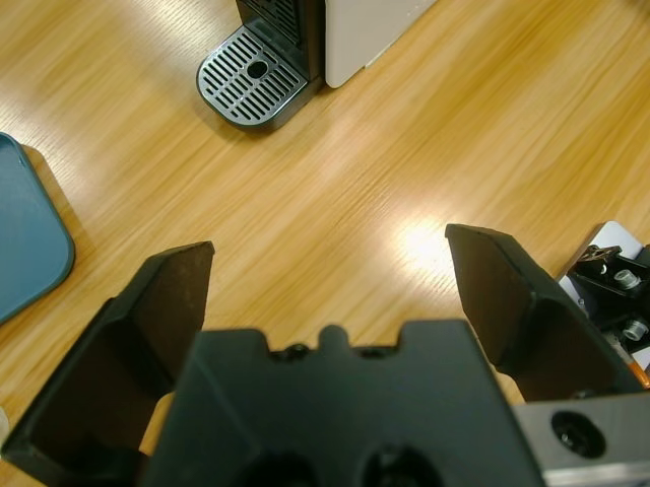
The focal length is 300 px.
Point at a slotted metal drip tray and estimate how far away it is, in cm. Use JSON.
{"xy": [247, 83], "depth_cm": 26.6}
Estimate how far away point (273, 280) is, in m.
0.27
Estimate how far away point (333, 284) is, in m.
0.27
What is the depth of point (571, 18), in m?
0.31
